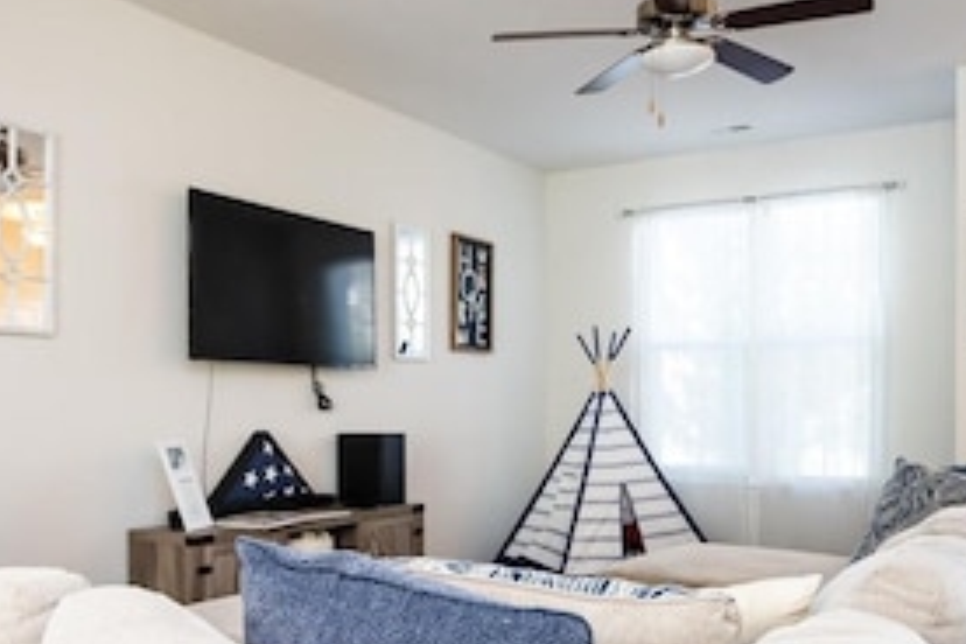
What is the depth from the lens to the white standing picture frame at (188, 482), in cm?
380.7
